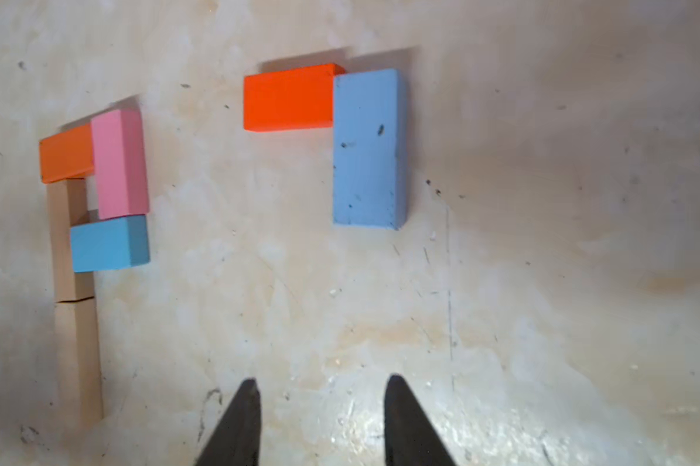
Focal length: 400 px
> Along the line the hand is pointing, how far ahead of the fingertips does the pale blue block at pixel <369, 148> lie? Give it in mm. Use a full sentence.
In the pointing direction, the distance still to close between the jaws and the pale blue block at pixel <369, 148> is 88mm.
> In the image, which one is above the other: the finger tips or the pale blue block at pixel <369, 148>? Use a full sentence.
In the image, the pale blue block at pixel <369, 148> is above the finger tips.
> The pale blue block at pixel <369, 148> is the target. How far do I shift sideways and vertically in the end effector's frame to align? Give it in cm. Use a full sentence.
The sideways and vertical offset from the gripper's axis to the pale blue block at pixel <369, 148> is 2cm right and 3cm up.
